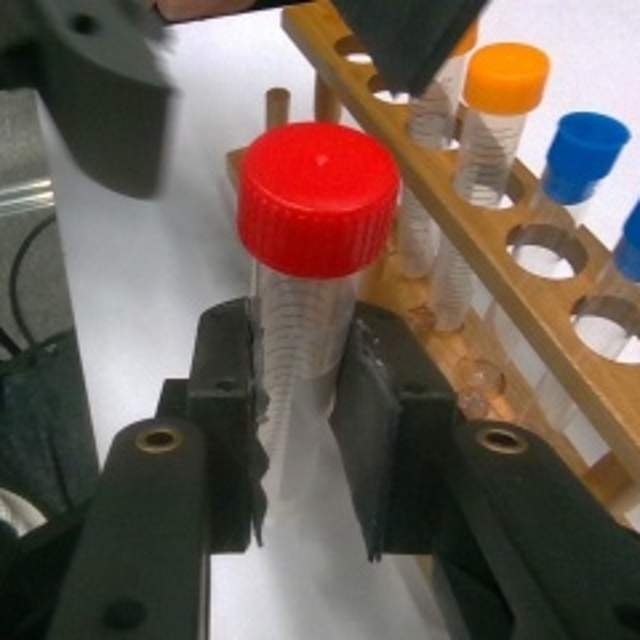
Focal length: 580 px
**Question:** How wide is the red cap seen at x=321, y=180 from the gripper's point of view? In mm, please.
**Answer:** 16 millimetres.

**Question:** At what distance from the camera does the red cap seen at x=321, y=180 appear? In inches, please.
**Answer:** 2.3 inches.

